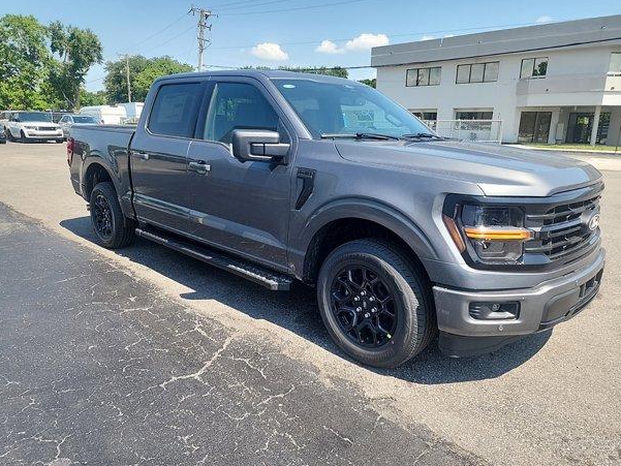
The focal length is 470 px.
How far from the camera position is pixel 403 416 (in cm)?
271

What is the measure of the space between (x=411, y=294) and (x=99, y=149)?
4412 mm

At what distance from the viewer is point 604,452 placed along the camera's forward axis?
2.45m

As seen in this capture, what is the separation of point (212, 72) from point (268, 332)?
243 centimetres

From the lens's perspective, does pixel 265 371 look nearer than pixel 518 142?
Yes

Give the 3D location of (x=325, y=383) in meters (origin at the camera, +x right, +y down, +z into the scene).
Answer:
(0.10, 0.96, 3.02)

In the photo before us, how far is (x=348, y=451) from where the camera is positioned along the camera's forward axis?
2425mm

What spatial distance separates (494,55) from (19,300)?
37631mm

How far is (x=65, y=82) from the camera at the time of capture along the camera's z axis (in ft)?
196

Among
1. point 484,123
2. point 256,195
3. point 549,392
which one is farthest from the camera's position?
point 484,123

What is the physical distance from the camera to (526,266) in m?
2.66

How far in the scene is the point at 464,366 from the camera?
3297 millimetres

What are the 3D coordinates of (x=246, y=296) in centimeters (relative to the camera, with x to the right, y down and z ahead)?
(-61, 60, 448)

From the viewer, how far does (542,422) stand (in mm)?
2693

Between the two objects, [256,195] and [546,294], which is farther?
[256,195]

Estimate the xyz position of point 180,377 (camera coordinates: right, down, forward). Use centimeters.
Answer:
(-84, 94, 306)

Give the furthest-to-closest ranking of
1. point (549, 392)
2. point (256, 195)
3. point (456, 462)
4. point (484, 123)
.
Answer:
1. point (484, 123)
2. point (256, 195)
3. point (549, 392)
4. point (456, 462)

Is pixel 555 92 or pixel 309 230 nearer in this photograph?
pixel 309 230

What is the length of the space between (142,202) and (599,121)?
37560mm

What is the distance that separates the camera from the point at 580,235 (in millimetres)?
2981

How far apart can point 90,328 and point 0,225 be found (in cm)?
457

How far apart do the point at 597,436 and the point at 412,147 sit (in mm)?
2013

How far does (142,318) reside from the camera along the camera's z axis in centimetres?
394
